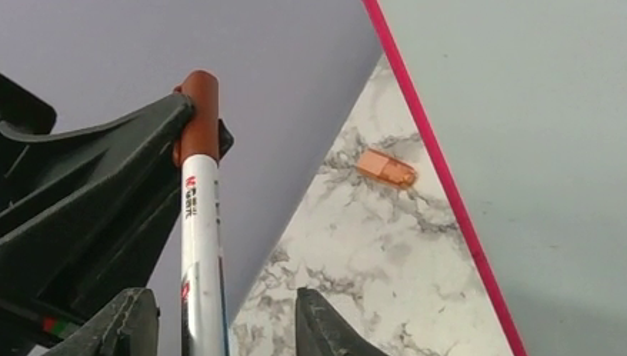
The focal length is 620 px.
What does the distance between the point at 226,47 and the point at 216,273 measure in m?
0.593

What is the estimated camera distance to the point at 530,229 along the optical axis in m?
0.234

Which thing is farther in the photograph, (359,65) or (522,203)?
(359,65)

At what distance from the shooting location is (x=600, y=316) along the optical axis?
0.227 metres

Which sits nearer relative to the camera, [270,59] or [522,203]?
[522,203]

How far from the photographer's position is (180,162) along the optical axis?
0.176 meters

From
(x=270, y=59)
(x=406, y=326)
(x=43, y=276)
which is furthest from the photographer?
(x=270, y=59)

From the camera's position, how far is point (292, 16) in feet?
2.432

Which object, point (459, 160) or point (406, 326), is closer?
point (459, 160)

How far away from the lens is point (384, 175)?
0.589 m

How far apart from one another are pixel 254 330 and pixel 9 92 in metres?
0.412

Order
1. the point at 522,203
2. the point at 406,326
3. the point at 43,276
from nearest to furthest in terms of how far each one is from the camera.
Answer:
1. the point at 43,276
2. the point at 522,203
3. the point at 406,326

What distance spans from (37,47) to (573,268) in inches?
21.88

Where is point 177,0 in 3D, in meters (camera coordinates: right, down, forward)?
(-0.149, -0.191, 0.674)

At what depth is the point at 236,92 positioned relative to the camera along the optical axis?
716 millimetres

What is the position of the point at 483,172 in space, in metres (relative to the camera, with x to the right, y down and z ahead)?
(0.062, -0.002, 0.238)

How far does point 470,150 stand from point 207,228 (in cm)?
12.2

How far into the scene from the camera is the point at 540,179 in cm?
22.4

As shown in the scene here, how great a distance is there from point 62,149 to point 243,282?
1.772 ft

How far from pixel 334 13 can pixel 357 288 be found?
0.368 metres

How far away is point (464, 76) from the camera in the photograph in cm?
22.9

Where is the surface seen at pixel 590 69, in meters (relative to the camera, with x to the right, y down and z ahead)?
(0.083, -0.032, 0.200)

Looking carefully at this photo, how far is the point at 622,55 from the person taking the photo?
0.193 meters
